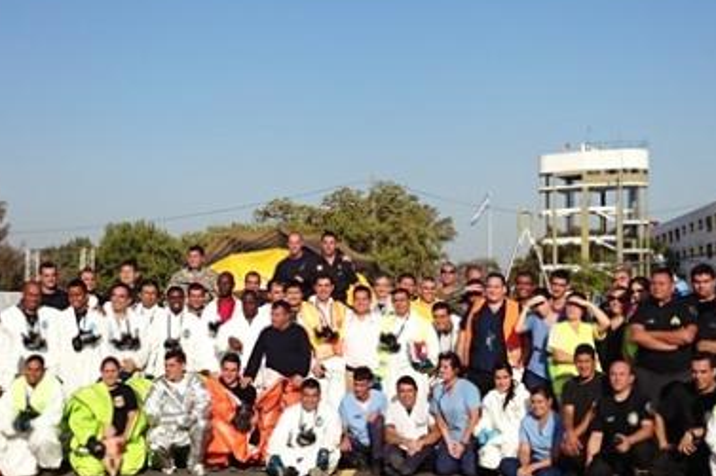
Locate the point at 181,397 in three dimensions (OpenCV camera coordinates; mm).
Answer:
(-1865, 1687, 12361)

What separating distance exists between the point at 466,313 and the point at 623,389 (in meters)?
3.01

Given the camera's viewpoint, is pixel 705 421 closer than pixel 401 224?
Yes

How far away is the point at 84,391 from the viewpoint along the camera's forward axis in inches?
480

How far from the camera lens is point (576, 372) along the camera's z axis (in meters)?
11.6

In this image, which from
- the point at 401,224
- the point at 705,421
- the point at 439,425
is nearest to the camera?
the point at 705,421

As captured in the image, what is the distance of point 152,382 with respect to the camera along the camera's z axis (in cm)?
1283

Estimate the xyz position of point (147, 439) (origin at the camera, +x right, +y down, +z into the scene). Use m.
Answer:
(-2.21, 2.11, 12.26)

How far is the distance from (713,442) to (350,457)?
4.09 meters

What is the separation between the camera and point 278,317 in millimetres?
12974

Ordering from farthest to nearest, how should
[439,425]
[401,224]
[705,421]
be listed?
[401,224]
[439,425]
[705,421]

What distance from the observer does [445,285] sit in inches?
631

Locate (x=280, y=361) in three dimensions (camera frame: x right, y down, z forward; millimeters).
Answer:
(-862, 1368, 12938)

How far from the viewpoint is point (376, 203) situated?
60.8m

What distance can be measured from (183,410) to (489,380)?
3.25m

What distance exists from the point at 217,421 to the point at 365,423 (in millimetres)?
1622

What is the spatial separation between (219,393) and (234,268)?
11119mm

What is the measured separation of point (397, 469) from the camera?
11.3 m

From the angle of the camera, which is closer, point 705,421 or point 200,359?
point 705,421

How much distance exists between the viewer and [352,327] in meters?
13.4

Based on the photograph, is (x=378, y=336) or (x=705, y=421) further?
(x=378, y=336)

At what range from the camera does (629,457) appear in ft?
32.7

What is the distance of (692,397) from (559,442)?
4.16 feet
